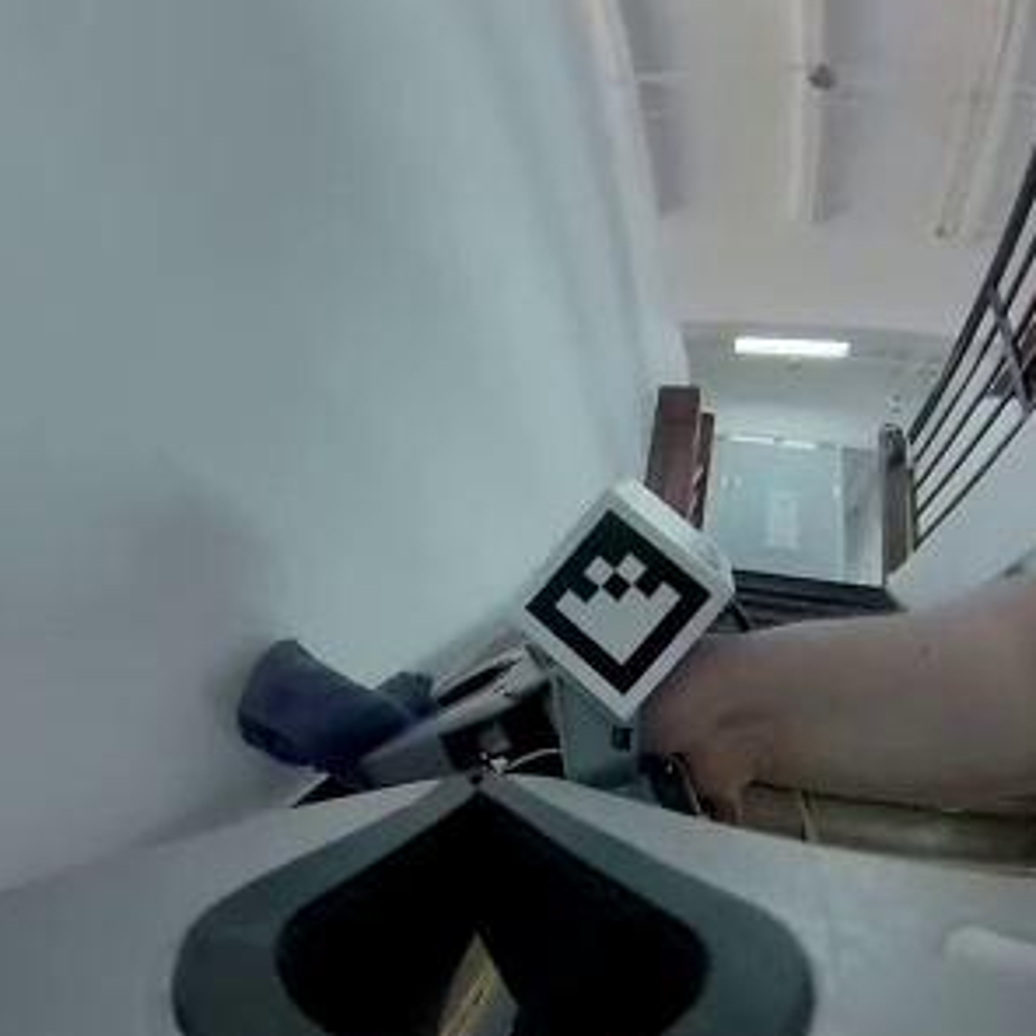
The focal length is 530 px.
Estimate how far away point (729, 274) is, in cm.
391.2
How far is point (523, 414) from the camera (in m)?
0.605
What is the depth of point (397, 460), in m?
0.384
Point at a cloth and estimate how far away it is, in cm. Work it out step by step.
Pixel: (302, 712)
Opposite edges: (320, 768), (344, 677)
Span in pixels = sqrt((344 - 320)**2 + (768 - 677)**2) = 94 px
True span ~ 4.8 cm
Depth = focal length * true span / span in pixels = 530 * 4.8 / 94 = 27.1 cm
